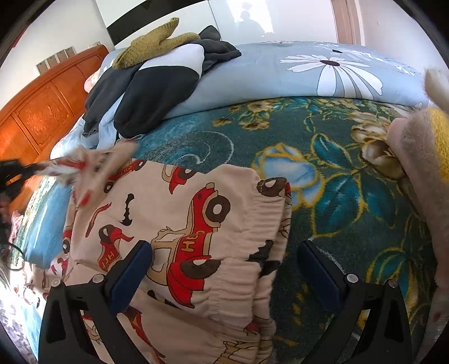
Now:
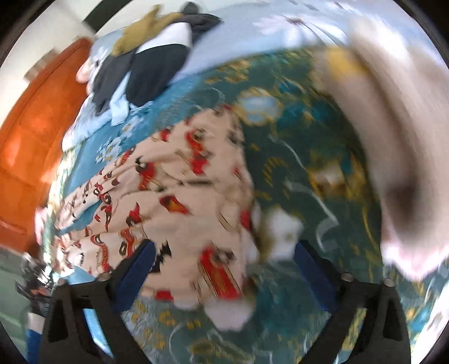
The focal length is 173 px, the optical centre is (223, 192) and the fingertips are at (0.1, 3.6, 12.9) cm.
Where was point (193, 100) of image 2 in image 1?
[190, 145]
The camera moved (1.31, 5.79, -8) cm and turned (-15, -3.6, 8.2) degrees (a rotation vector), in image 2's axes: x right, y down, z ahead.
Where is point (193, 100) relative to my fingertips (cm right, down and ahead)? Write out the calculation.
In image 1: (190, 145)
Lens distortion: too large to triangulate
Depth by eye ≈ 28.6 cm
Right of the camera ≈ -5.7 cm
Down from the camera ≈ -17.3 cm
From the fingertips = (right, down, depth) - fingertips = (-5.7, -17.3, 28.6) - (0.1, 3.6, 12.9) = (-5.8, -20.9, 15.7) cm
Between the fingers? no
